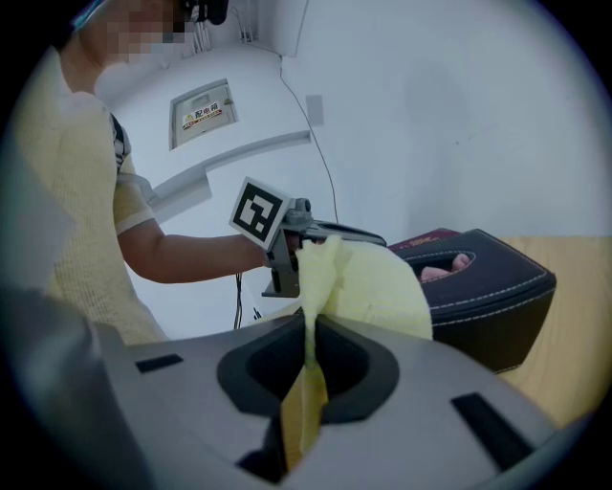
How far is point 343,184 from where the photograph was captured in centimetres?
82.5

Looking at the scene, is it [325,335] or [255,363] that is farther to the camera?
[325,335]

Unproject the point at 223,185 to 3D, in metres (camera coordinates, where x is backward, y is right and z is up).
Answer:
(-0.690, -0.478, 0.321)

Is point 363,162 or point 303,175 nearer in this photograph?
point 363,162

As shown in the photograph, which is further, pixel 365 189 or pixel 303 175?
pixel 303 175

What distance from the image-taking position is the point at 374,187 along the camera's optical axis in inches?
24.24

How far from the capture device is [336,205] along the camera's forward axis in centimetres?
84.7

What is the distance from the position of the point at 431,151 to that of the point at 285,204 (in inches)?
19.63

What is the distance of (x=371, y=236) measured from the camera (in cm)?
17.2

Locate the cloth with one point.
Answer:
(368, 287)

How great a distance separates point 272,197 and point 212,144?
84.8 cm

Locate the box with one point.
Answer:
(489, 287)

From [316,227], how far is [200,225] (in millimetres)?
875

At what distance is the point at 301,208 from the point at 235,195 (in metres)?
0.681

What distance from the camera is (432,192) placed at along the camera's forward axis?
376mm

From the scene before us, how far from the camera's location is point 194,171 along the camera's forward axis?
0.638 meters

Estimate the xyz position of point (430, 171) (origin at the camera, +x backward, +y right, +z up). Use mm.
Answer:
(-353, 384, 230)

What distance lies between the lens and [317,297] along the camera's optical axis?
0.106 m

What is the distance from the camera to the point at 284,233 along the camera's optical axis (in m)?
0.157
